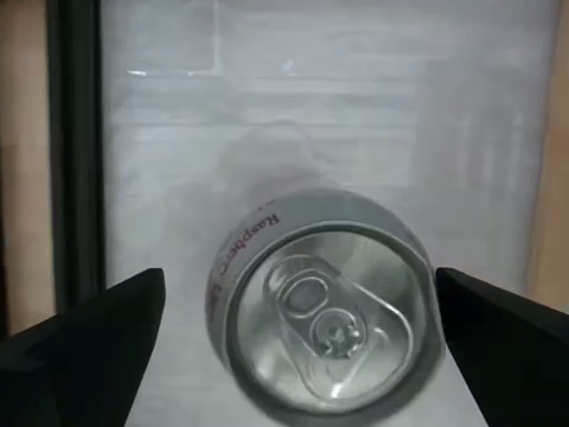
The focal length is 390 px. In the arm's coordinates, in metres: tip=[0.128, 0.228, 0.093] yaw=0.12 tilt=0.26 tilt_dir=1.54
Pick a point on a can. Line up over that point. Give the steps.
Can: pixel (325, 311)
Going straight down, the gripper lands at: (294, 284)
Error right in the image ≈ 0.007 m
Error up in the image ≈ -0.006 m
Image right, in the arm's axes = (cos(yaw), sin(yaw)) = (cos(0.12), sin(0.12)) = (0.993, 0.120)
Image up, in the arm's axes = (-sin(yaw), cos(yaw)) = (-0.120, 0.993)
Move = error right × image right + error up × image up = 0.007 × (0.993, 0.120) + (-0.006) × (-0.120, 0.993) = (0.008, -0.005) m
New position = tip + move = (0.128, 0.228) + (0.008, -0.005) = (0.136, 0.223) m
Distance to move = √(0.008² + (-0.005)²) = 0.009 m
Already lined up (within 0.02 m)? 0.009 < 0.02, so yes
